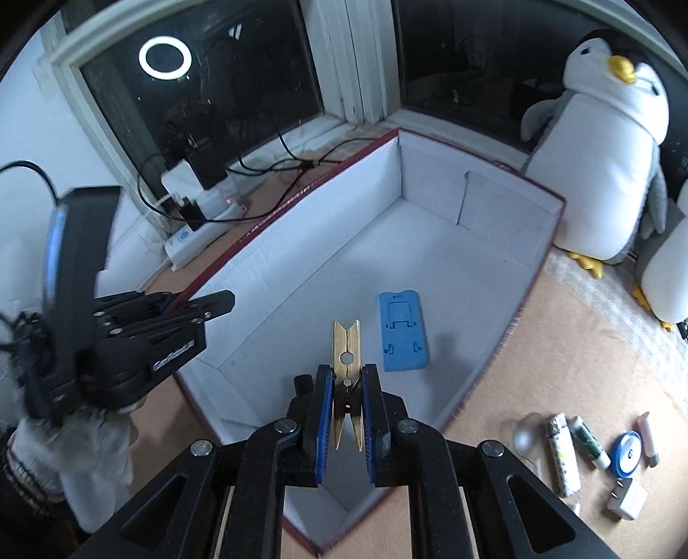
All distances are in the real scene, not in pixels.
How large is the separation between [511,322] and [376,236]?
204 millimetres

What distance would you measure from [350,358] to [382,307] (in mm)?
138

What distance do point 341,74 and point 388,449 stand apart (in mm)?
557

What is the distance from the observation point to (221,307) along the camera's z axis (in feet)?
0.650

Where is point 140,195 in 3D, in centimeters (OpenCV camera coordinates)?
(-27.3, -11.9, 28.2)

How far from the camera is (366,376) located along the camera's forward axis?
4.11 inches

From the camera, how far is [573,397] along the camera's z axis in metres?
0.176

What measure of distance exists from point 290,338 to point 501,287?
22.2cm

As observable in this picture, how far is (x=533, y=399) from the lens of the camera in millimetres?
187

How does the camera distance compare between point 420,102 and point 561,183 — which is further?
point 420,102

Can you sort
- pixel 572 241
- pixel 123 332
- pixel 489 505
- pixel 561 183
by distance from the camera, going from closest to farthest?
pixel 489 505 < pixel 123 332 < pixel 561 183 < pixel 572 241

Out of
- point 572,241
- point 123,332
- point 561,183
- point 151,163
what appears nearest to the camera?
point 123,332

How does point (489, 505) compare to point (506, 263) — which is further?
point (506, 263)

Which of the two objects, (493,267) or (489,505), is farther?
(493,267)

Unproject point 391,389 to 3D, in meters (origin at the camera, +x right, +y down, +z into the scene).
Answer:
(0.040, 0.092, 0.217)

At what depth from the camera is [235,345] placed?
24.9 cm

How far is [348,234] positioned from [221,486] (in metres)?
0.275

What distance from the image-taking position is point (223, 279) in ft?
0.655

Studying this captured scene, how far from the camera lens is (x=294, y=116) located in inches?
18.03

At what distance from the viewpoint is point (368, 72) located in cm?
40.5

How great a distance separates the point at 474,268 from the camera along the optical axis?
271mm

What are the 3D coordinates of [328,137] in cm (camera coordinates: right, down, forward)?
(-2.9, -27.2, 47.8)

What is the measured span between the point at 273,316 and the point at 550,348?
0.285 metres
